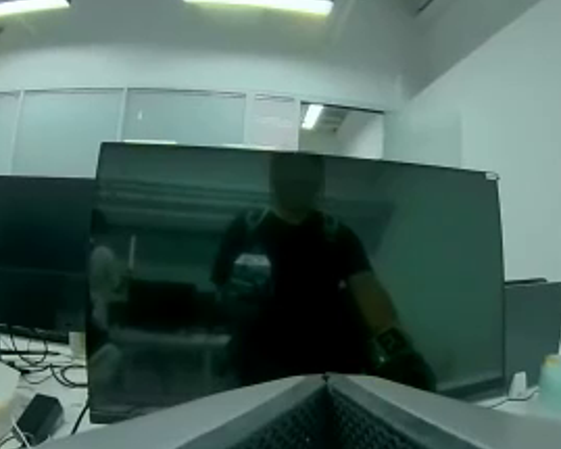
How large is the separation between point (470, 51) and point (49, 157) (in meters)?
4.293

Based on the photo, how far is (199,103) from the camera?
3118 millimetres

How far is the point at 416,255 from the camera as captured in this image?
1.444 feet

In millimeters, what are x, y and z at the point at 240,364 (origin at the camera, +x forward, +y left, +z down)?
(392, 54, 180)

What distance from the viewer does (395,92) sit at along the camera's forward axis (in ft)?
10.498

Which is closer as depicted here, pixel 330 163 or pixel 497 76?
pixel 330 163

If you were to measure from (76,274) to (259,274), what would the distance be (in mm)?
657

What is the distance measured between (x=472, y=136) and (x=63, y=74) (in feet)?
13.429

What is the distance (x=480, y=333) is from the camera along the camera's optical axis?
1.428ft

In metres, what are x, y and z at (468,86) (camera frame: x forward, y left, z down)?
(2.191, -1.516, -1.151)

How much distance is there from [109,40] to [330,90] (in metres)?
2.476

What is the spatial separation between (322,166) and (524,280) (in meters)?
0.532

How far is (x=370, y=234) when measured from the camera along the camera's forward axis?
436 millimetres

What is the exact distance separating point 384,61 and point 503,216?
2293 millimetres

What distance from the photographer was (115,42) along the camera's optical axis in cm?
301.8

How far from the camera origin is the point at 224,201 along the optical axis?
0.419 metres

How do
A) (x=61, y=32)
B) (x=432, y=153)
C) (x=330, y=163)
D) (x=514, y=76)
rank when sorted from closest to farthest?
(x=330, y=163) < (x=514, y=76) < (x=432, y=153) < (x=61, y=32)

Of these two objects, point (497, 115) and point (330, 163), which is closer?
point (330, 163)

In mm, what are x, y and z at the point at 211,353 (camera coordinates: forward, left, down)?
(391, 91, 165)

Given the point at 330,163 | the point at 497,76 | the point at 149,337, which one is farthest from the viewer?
the point at 497,76

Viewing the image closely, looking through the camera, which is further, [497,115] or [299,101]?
[299,101]

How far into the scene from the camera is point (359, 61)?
3.178 metres

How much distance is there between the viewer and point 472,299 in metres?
0.442
